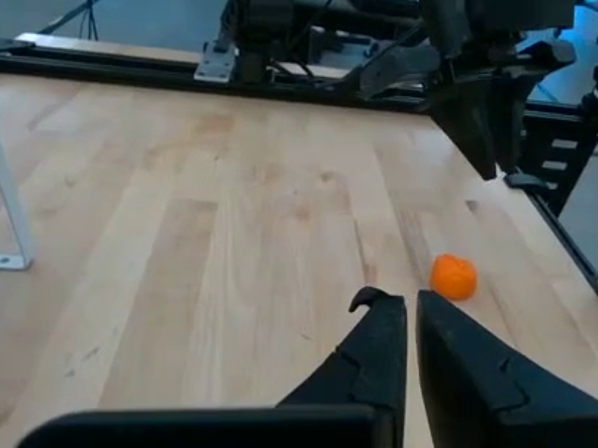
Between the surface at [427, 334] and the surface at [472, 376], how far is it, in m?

~0.023 m

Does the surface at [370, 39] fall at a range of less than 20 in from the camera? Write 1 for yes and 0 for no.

0

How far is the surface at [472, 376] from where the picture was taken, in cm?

~6.5 cm

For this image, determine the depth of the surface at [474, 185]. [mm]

~585 mm

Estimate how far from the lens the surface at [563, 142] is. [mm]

~769 mm

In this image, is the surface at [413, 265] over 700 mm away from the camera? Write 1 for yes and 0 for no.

0

